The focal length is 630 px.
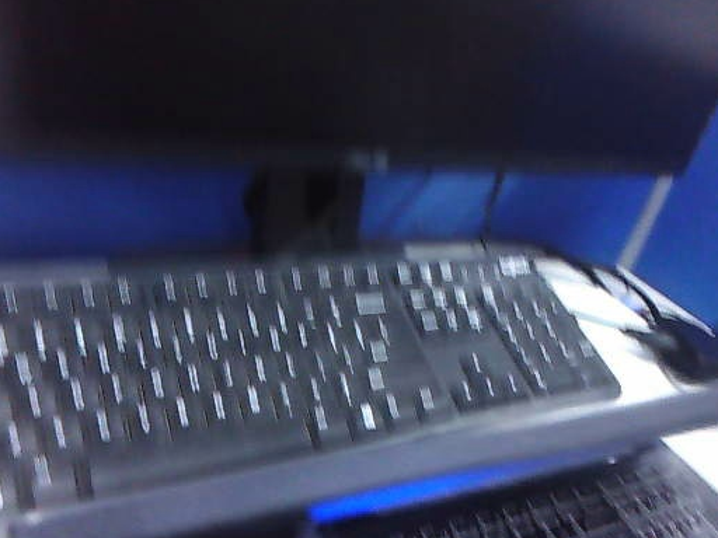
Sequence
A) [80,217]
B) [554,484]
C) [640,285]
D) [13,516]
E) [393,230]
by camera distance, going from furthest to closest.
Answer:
[640,285] → [393,230] → [80,217] → [554,484] → [13,516]

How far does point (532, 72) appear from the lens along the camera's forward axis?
395 mm

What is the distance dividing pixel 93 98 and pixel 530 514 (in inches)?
11.97

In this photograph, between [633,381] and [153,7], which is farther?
[633,381]

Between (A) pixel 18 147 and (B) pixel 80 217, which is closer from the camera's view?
(A) pixel 18 147

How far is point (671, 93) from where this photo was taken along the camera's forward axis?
457 millimetres

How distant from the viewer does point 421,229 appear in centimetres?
65.4

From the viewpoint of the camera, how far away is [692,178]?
769 millimetres

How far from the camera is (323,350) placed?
39.5 cm

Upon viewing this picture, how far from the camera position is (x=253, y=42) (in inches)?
12.41

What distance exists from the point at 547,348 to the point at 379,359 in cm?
13.9

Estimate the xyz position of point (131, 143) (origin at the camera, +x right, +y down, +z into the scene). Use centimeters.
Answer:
(-11.5, -6.3, 32.2)

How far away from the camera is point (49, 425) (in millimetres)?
309

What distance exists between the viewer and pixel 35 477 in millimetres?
291

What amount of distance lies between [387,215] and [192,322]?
290 mm

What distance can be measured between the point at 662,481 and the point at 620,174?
0.758 ft

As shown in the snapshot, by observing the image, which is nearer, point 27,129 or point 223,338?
point 27,129

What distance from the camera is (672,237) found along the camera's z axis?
2.611ft

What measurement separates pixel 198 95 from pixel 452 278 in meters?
0.24

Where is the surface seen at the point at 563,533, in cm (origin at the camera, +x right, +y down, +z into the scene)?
(10.6, 13.8, 33.3)

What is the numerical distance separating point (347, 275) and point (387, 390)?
0.314 feet

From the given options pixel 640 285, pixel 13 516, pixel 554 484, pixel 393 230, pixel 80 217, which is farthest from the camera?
pixel 640 285

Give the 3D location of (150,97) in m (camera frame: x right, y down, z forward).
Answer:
(-0.101, -0.084, 0.312)
